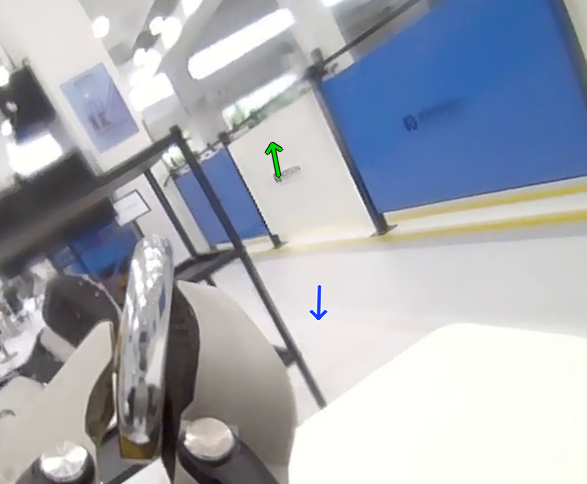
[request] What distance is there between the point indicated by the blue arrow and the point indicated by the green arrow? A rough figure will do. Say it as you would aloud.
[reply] six feet
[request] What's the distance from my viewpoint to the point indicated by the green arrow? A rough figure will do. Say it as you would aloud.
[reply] fourteen feet
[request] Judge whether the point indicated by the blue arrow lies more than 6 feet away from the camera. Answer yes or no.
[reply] yes
